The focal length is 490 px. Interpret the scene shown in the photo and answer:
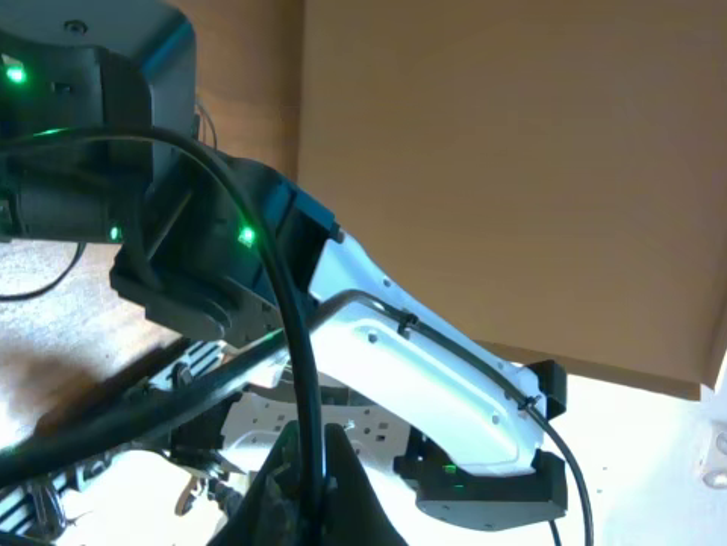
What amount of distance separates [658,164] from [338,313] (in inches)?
30.36

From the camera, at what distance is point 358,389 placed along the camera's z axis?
10.63 inches

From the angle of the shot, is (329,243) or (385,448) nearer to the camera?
(329,243)

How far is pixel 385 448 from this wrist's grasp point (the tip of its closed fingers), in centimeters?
30.5

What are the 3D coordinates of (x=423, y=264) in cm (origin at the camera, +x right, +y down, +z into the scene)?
(11.0, -1.6, 94.2)

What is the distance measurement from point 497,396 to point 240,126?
1.919ft

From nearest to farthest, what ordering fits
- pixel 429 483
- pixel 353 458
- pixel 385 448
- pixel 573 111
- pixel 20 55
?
pixel 353 458
pixel 20 55
pixel 429 483
pixel 385 448
pixel 573 111

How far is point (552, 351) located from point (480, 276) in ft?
0.599

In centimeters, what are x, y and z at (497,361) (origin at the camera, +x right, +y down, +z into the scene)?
(8.0, 5.3, 30.2)

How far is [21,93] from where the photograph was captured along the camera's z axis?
0.154 meters

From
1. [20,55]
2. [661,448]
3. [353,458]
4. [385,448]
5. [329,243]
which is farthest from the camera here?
[661,448]

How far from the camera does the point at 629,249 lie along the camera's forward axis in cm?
84.5

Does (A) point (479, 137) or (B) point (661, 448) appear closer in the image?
(A) point (479, 137)

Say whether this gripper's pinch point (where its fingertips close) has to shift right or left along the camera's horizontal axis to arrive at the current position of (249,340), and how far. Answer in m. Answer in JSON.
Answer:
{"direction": "left", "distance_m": 0.047}

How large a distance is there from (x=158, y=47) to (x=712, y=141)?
876mm

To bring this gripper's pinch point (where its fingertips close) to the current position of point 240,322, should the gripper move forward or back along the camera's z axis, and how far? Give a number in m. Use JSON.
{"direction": "forward", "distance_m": 0.131}

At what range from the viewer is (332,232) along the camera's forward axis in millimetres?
247

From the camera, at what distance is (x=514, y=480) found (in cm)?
30.5

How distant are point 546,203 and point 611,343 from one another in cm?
26.7

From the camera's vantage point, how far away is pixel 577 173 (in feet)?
2.774

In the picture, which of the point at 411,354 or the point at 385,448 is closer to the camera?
the point at 411,354

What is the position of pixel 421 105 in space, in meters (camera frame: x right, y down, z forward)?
(0.102, -0.300, 0.892)

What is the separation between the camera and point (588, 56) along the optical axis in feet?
2.660

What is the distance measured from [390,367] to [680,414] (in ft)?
6.820

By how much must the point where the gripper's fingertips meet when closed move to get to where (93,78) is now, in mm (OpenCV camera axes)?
(-80, -97, 58)

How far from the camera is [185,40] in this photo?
0.553 feet

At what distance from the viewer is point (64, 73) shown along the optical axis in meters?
0.150
